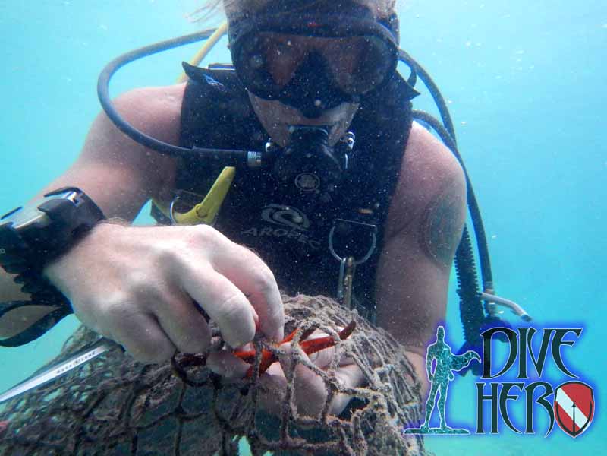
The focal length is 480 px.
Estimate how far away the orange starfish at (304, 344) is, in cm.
30.3
